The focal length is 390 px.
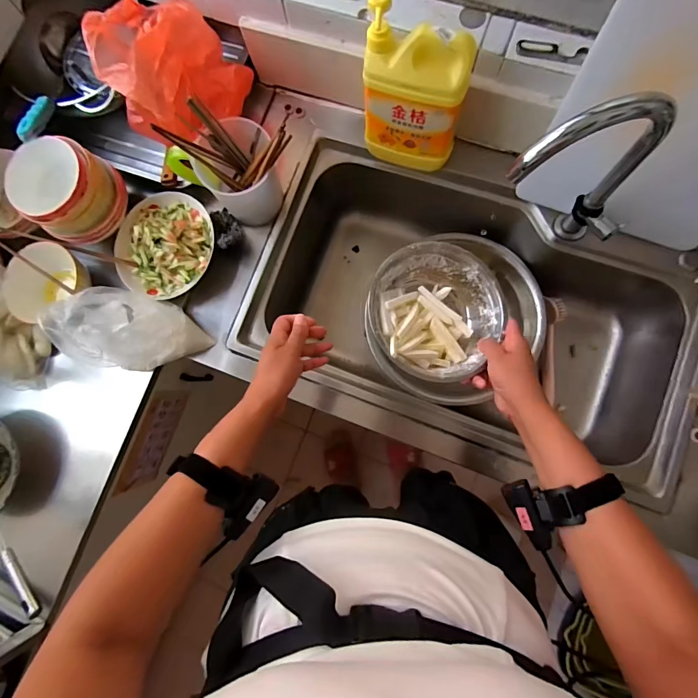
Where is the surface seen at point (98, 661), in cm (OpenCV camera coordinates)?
(-18.4, 22.8, 29.2)

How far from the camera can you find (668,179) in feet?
2.051

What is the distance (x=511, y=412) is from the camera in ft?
1.528

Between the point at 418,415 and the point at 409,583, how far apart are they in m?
0.386

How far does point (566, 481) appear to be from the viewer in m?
0.409

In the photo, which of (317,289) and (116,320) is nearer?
(116,320)

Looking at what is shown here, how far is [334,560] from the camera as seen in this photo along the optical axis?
36.0 centimetres

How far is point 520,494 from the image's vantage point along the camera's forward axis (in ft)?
1.469

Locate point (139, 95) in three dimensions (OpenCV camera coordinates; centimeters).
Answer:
(-28.7, -35.0, 52.9)

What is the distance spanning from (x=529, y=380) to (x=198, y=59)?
25.93 inches

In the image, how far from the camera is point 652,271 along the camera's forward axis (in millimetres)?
679

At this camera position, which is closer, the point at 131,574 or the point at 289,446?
the point at 131,574

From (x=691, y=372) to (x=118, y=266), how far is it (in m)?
1.004

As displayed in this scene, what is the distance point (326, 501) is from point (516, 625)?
635mm

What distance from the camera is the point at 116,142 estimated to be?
2.720ft

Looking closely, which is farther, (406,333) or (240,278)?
(240,278)

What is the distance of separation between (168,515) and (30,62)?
0.933 m

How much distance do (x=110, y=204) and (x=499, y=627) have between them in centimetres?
83.0

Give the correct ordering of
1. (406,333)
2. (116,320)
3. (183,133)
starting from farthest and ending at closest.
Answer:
1. (116,320)
2. (183,133)
3. (406,333)

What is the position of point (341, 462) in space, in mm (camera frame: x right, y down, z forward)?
(-29, 400, 1410)

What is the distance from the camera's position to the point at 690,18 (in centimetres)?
50.5

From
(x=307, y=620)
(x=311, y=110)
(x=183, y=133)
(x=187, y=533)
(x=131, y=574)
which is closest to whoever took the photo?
(x=307, y=620)

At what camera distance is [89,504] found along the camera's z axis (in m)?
0.693
